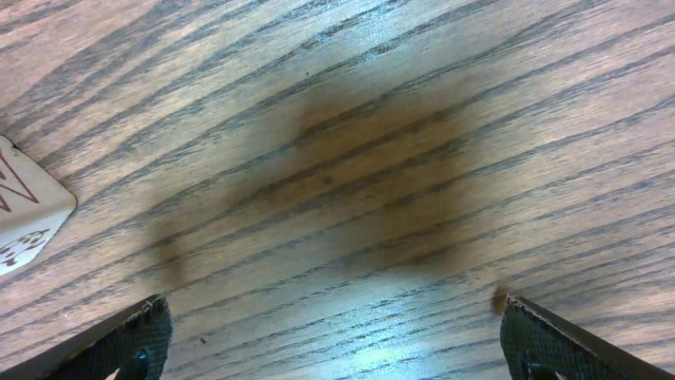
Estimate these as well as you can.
offset from gripper axis to the block	0.08 m left, 0.03 m up.
fingertip advance needed to reach the block	0.01 m.
